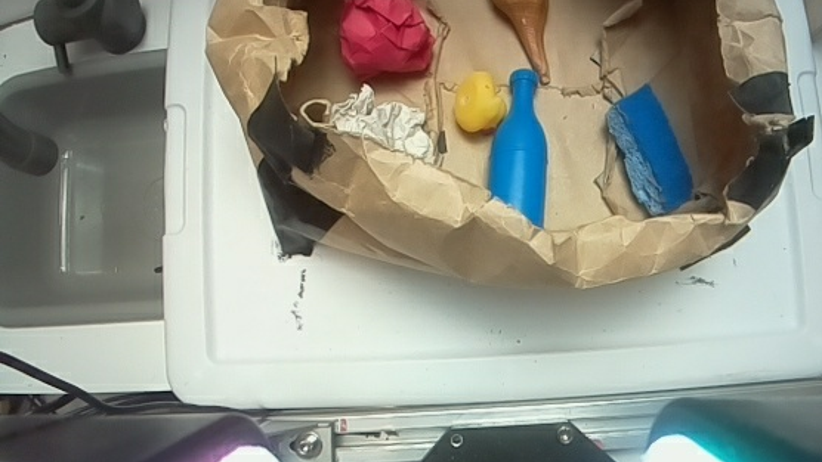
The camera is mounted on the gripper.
- From the camera's view, can you rule out the blue sponge at x=661, y=183 being to the left of the blue bottle at x=521, y=148?
= yes
- If the photo were read like a map with north at the top, which of the yellow toy at x=478, y=109 or the blue sponge at x=661, y=183 would be further north?
= the yellow toy
- Suppose the blue bottle at x=521, y=148 gets towed away from the blue sponge at x=661, y=183. Which side of the blue bottle at x=521, y=148 is at the back, left or right?
= right
